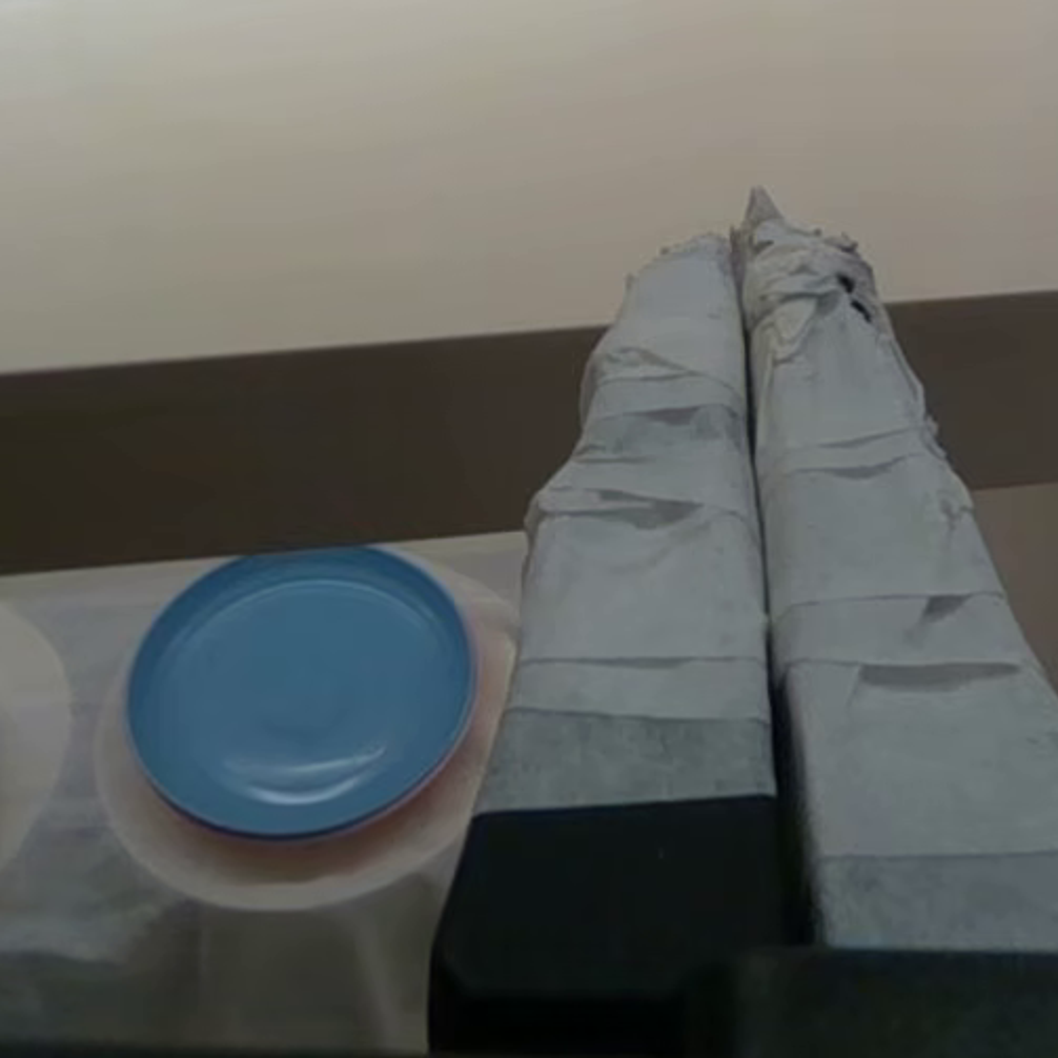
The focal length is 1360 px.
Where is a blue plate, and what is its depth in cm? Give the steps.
Pixel: (299, 680)
Opposite edges: (129, 707), (473, 681)
Size in the image = √((473 - 129)² + (707 - 681)²) = 345 px
True size ≈ 18.7 cm
Depth = focal length × true size / size in the image = 1360 × 18.7 / 345 = 73.7 cm
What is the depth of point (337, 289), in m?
0.402
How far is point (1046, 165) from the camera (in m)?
0.448
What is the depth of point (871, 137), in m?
0.462
